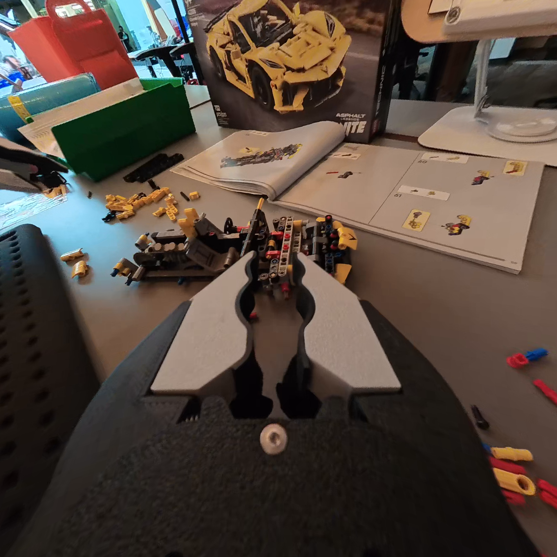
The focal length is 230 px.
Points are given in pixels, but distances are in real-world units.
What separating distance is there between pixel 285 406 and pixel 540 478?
13.6cm

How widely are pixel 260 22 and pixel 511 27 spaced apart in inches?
12.92

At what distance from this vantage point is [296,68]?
0.38 meters

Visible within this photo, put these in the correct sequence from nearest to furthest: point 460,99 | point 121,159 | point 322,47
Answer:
1. point 322,47
2. point 121,159
3. point 460,99

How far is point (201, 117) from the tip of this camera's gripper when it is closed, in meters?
0.70

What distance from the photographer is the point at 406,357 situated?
7.2 centimetres

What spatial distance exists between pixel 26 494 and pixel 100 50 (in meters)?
1.56

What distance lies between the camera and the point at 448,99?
73.19 inches

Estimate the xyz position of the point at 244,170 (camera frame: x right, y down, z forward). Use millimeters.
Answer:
(-55, -175, 379)

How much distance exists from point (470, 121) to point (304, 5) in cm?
30.0

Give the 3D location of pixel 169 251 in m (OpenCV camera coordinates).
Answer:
(-0.114, -0.028, 0.244)

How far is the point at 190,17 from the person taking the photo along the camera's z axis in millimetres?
434

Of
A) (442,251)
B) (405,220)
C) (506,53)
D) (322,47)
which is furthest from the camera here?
(506,53)

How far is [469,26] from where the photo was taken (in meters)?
0.24

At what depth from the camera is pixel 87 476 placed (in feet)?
0.16

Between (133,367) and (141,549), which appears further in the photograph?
(133,367)

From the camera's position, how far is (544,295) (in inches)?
7.03

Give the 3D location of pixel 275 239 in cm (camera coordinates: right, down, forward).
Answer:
(-0.3, -3.9, 23.6)

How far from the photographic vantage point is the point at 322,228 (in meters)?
0.24

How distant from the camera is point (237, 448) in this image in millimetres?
48

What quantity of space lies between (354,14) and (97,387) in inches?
19.52

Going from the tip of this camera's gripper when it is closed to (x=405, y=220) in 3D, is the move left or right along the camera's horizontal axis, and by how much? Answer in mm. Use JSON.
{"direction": "right", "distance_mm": 139}

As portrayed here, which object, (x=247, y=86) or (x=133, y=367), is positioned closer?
(x=133, y=367)

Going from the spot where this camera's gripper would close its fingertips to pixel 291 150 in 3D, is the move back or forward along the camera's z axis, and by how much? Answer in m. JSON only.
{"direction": "forward", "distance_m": 0.217}

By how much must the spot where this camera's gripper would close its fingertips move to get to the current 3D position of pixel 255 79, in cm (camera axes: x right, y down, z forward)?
(-4.2, -35.3, 28.1)

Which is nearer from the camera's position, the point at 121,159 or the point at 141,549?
the point at 141,549

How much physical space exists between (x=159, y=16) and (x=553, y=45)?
397.9cm
